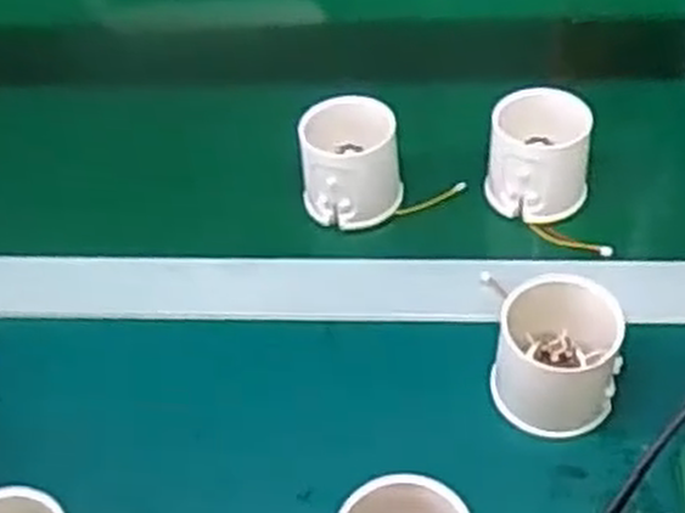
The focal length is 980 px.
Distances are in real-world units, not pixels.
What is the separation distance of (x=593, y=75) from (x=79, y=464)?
67.1cm

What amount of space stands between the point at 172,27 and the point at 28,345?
1.533 feet

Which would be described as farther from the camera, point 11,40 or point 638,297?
point 11,40

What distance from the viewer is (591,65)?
3.054ft

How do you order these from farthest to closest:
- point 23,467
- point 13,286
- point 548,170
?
point 13,286
point 548,170
point 23,467

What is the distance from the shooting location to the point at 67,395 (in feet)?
1.471

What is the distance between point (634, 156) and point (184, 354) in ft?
2.015

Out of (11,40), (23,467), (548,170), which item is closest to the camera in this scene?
(23,467)

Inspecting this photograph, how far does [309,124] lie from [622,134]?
1.721ft

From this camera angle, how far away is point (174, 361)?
0.469 metres

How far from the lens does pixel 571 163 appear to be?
51.1cm

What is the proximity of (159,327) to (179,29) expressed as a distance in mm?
450

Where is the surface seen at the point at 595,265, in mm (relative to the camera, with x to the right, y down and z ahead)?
(122, 4, 468)

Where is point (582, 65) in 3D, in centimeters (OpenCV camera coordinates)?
(22.9, -18.3, 93.1)

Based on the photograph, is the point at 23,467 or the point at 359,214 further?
the point at 359,214

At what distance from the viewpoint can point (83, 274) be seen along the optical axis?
2.072 feet

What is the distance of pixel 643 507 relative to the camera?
1.339 feet

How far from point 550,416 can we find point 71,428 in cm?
21.5

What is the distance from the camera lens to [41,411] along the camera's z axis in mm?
444

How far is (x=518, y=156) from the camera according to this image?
1.648 ft

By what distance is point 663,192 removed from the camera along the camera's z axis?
94.8 centimetres

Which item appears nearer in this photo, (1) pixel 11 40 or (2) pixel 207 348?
(2) pixel 207 348

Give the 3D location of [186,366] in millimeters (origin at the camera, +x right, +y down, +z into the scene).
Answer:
(-75, 53, 468)
